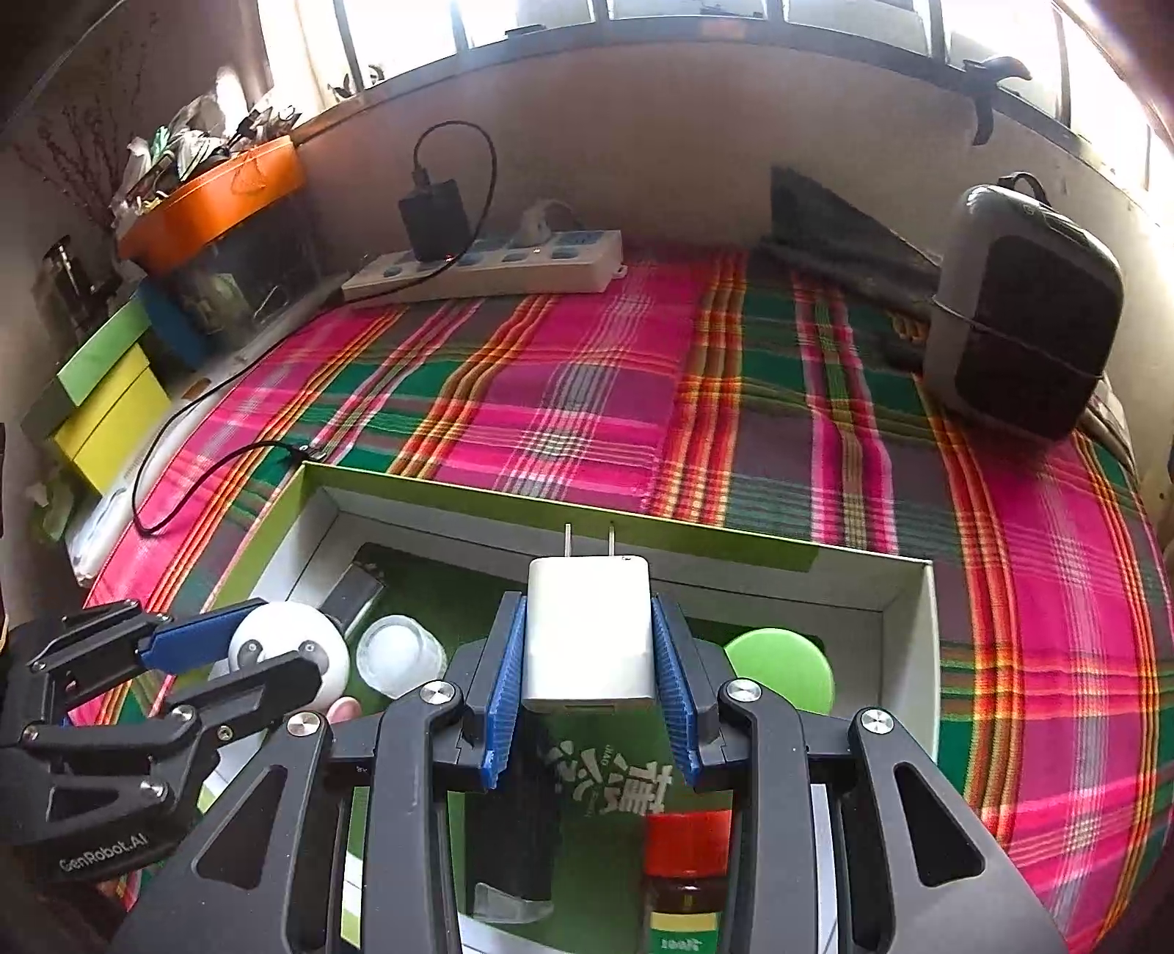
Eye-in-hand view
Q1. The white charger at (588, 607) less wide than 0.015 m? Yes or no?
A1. No

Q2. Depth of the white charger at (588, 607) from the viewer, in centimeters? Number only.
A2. 11.2

